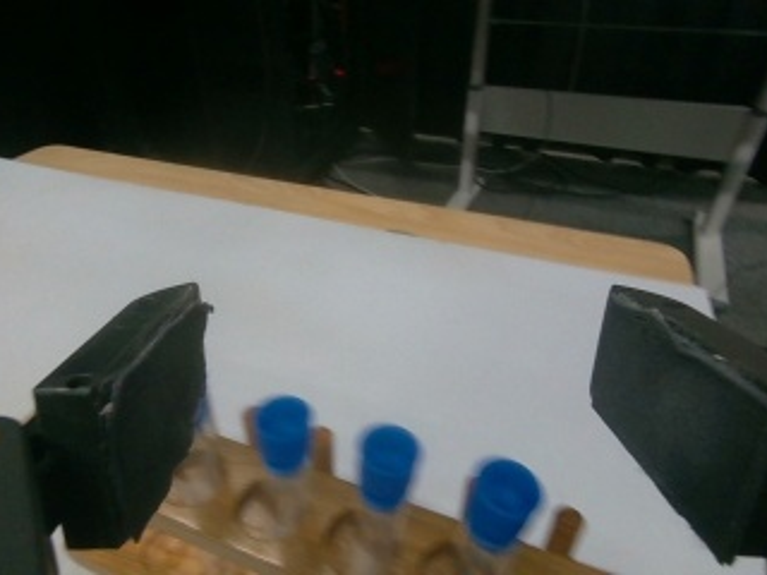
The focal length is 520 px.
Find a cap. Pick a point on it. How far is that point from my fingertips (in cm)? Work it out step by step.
Where the fingertips would meet: at (387, 317), depth ≈ 11.2 cm
Cap: at (504, 494), depth ≈ 12.2 cm
Ahead = object depth - fingertip depth = 12.2 - 11.2 = 1.0 cm
Right of the fingertips ≈ 2.8 cm
Down from the fingertips ≈ 4.2 cm
Distance = sqrt(ahead^2 + right^2 + down^2) = sqrt(1.0^2 + 2.8^2 + 4.2^2) = 5.1 cm
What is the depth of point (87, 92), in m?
1.572
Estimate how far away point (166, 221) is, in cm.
49.6
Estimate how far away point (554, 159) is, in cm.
210.1
